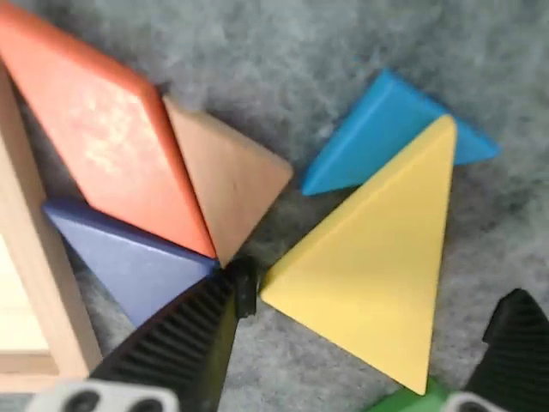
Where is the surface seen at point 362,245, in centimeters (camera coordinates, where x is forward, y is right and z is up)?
(9.9, 2.0, -1.0)

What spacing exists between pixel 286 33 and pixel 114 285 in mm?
84

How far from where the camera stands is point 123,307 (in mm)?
117

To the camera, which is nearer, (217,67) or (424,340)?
(217,67)

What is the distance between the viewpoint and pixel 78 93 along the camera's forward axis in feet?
0.28

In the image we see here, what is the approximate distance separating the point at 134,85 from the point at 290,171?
41 mm

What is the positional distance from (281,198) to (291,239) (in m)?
0.01

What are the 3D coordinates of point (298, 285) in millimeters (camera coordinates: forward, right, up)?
(107, 4, -22)

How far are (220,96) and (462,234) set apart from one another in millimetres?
77

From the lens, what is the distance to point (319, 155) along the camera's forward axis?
0.10 meters

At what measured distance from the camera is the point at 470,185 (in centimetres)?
10.4

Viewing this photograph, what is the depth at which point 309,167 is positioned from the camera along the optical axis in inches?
4.07

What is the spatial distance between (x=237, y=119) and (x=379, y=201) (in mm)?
41

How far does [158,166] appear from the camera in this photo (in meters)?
0.10

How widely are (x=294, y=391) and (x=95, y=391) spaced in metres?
0.09

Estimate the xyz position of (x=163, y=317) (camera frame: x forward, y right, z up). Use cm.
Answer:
(9.2, -2.9, -2.6)

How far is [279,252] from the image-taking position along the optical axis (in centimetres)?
11.6

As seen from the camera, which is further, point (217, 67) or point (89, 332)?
point (89, 332)

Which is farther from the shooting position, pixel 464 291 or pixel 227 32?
pixel 464 291

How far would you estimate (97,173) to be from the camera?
3.79 inches

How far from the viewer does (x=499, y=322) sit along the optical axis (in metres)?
0.10
